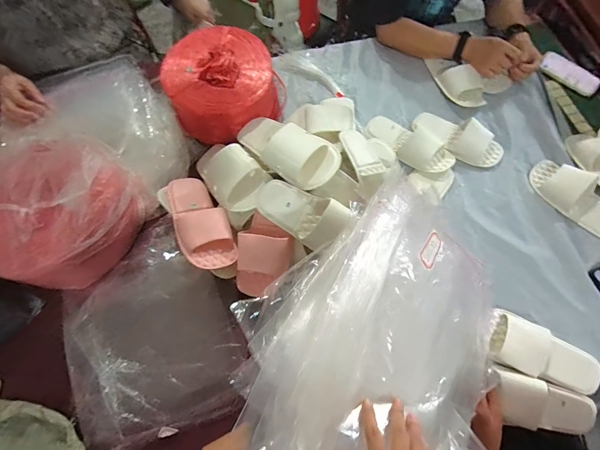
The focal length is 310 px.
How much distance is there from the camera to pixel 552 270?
0.639 m

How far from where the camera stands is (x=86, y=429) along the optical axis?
545mm

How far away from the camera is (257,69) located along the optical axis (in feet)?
2.397

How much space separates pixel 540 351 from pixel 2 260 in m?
0.958

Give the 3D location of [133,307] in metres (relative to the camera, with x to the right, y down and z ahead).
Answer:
(-0.328, 0.165, 0.638)

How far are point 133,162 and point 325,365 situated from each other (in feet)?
2.022

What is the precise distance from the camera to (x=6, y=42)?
830 mm

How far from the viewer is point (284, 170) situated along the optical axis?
0.616m

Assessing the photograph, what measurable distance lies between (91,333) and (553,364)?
872 mm

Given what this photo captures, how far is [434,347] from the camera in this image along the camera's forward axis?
416mm

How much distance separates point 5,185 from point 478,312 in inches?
31.39

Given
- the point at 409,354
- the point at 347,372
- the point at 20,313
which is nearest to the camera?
the point at 347,372

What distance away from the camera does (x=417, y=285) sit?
429 millimetres

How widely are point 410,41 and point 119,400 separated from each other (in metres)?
1.057

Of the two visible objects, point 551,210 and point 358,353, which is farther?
point 551,210

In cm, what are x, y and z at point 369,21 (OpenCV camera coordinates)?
(22.7, -65.8, 101.3)

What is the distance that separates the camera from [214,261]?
0.604 m

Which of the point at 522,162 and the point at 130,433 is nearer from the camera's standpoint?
the point at 130,433

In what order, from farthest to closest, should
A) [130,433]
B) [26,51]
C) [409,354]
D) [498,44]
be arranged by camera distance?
[26,51]
[498,44]
[130,433]
[409,354]

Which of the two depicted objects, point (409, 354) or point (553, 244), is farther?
point (553, 244)

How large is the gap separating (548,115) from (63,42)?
1.307 m

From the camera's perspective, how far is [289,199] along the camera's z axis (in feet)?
1.980

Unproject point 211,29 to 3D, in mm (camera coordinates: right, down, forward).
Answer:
(-207, -460, 760)
